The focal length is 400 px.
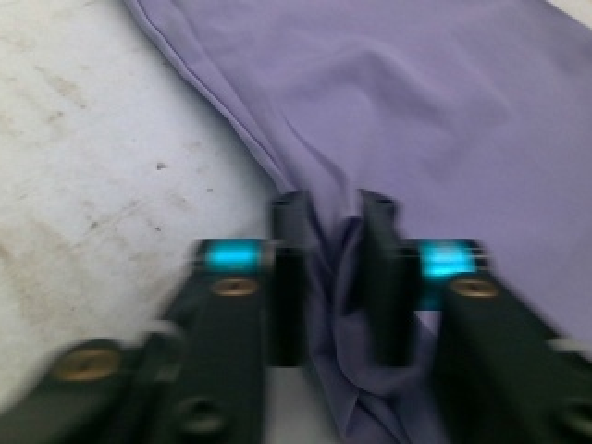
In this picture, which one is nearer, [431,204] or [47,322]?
[47,322]

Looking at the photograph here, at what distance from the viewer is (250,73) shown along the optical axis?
0.135m

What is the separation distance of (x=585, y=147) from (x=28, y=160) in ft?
0.697

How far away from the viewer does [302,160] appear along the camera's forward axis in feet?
0.373

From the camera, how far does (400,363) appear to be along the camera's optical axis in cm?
8.2

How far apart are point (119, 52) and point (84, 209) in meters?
0.065

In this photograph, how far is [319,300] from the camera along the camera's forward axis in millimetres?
92

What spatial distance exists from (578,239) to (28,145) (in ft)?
0.586

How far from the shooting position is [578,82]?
0.199m

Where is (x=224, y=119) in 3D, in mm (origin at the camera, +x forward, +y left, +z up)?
(129, 23, 33)

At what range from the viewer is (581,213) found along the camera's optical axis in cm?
14.9

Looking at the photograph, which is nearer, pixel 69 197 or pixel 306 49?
pixel 69 197

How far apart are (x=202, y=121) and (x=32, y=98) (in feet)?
0.169

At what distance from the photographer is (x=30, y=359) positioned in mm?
89

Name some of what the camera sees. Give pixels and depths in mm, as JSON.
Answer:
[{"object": "purple fabric", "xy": [478, 121], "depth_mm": 162}]

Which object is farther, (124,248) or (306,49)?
(306,49)

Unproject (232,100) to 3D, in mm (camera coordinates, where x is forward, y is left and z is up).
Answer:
(126, 20, 38)

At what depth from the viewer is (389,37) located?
17.4 cm
